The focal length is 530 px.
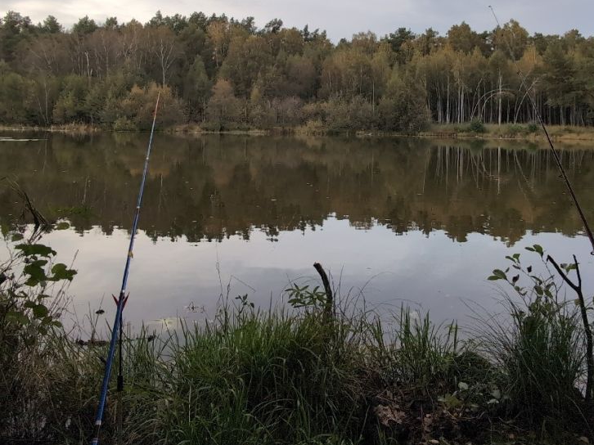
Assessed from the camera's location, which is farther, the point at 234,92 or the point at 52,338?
the point at 234,92

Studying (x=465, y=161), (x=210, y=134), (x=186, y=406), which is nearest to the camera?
(x=186, y=406)

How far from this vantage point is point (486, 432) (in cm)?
392

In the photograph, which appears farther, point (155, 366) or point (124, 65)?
point (124, 65)

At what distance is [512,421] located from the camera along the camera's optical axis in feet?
13.0

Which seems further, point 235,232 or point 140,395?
point 235,232

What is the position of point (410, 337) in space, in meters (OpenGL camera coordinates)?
(0.92, -0.85, -4.47)

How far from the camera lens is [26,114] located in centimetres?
5863

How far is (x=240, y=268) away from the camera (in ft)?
29.0

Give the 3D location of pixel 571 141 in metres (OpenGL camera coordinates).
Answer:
(23.35, 7.23, -43.06)

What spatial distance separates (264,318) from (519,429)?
2.18m

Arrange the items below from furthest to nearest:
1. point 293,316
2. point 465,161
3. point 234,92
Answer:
1. point 234,92
2. point 465,161
3. point 293,316

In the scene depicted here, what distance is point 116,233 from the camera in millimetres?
11065

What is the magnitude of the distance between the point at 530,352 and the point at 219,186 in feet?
51.5

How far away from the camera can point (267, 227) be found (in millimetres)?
12033

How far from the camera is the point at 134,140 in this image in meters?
44.6

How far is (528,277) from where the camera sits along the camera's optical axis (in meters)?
8.29

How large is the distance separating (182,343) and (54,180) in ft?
49.4

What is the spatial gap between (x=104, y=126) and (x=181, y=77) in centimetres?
1464

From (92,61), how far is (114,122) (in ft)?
58.4

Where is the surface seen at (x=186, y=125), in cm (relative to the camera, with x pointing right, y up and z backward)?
(-1326, 1242, -6345)

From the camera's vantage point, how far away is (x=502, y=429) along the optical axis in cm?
393

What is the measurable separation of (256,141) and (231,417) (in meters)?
45.1
